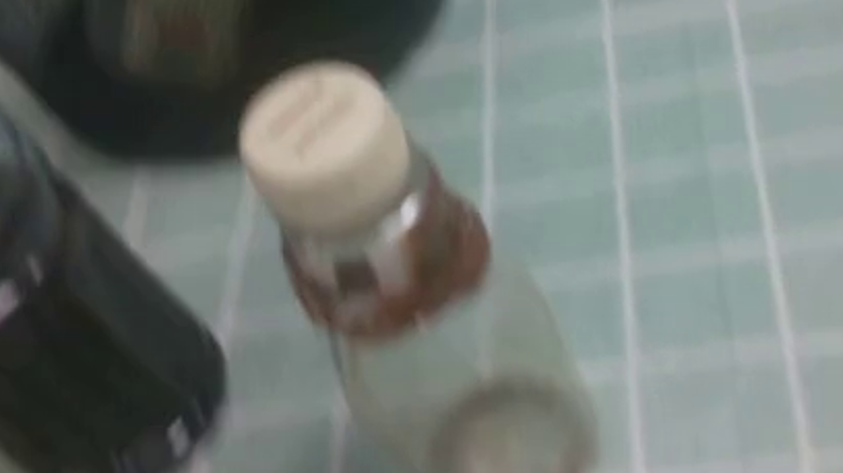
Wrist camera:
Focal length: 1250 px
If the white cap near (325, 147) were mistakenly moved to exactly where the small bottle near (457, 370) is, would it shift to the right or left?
right
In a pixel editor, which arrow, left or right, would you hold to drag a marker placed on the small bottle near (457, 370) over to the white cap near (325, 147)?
left
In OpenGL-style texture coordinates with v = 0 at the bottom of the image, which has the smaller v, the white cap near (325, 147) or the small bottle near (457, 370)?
the small bottle
